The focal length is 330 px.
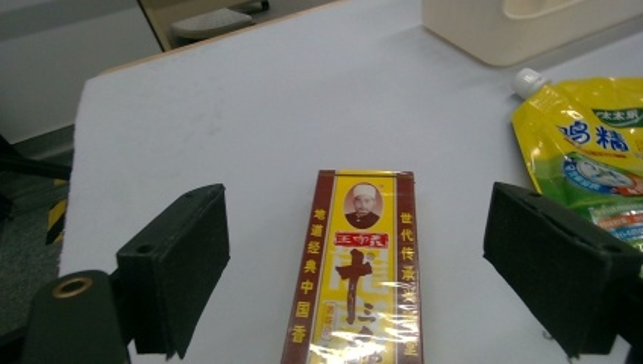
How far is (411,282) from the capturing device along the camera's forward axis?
15.4cm

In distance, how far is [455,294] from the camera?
0.17 metres

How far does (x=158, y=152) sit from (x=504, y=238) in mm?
268

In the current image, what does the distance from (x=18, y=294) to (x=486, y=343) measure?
119.0 centimetres

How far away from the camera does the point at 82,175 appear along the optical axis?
26.8 cm

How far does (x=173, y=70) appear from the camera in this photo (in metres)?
0.37

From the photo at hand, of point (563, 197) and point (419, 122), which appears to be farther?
point (419, 122)

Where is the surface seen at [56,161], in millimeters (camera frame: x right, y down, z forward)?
(-1043, -81, 1284)

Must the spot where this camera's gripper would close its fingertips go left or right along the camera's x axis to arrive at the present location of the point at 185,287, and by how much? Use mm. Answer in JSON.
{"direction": "left", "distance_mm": 40}

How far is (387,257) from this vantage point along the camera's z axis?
164mm

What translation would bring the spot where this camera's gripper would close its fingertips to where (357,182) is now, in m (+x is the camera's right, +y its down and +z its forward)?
(0.012, -0.007, 0.085)

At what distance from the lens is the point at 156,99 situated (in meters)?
0.33

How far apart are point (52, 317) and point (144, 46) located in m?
1.44

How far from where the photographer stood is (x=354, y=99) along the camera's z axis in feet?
0.97

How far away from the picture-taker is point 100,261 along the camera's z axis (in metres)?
0.21

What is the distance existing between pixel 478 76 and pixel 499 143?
0.296 ft

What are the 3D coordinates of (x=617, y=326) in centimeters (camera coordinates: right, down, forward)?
(5.8, 2.9, 6.5)

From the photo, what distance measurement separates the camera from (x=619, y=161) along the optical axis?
7.94 inches

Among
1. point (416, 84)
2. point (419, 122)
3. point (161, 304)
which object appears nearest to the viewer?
point (161, 304)

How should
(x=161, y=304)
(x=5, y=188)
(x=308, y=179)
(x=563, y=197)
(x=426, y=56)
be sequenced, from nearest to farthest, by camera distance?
(x=161, y=304) < (x=563, y=197) < (x=308, y=179) < (x=426, y=56) < (x=5, y=188)

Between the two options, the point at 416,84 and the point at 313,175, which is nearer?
the point at 313,175

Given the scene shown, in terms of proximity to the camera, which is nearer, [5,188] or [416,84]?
[416,84]

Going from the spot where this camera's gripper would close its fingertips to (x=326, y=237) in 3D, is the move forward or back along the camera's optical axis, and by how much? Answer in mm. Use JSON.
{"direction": "forward", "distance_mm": 62}

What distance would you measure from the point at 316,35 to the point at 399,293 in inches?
12.96

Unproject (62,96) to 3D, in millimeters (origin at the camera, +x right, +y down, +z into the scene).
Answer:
(-957, -317, 1206)

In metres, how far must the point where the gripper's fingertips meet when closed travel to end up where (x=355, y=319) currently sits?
0.06

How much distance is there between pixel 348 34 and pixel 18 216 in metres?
1.29
